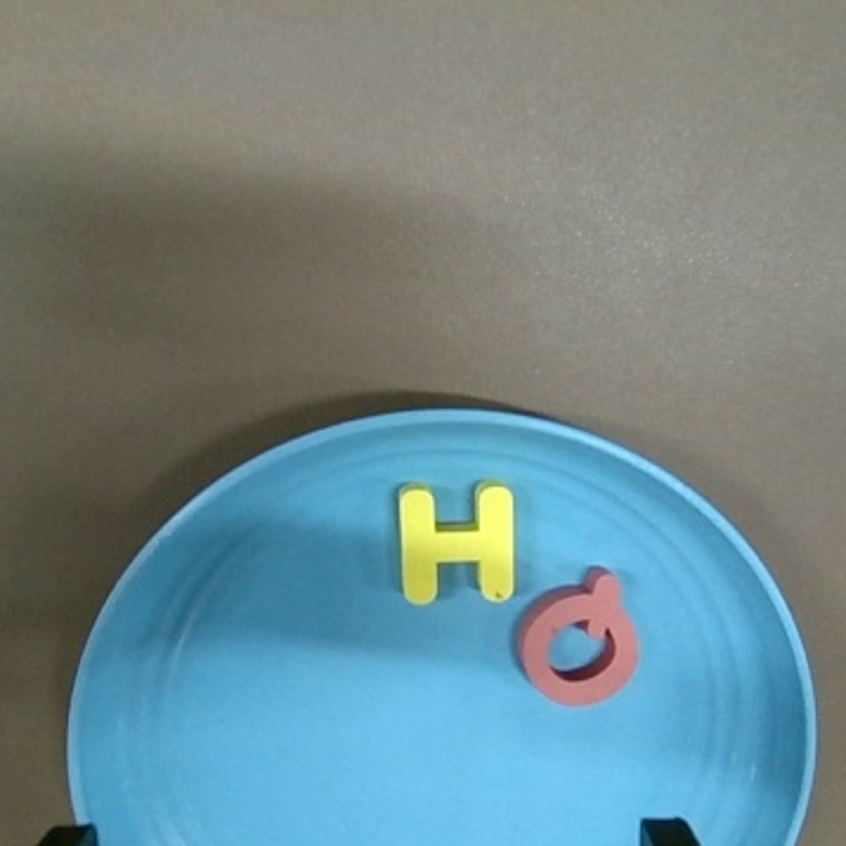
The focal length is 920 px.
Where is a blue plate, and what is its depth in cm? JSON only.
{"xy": [372, 844], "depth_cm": 26.7}
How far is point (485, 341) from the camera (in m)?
0.236
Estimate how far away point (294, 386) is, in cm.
23.7
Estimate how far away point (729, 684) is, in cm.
25.3
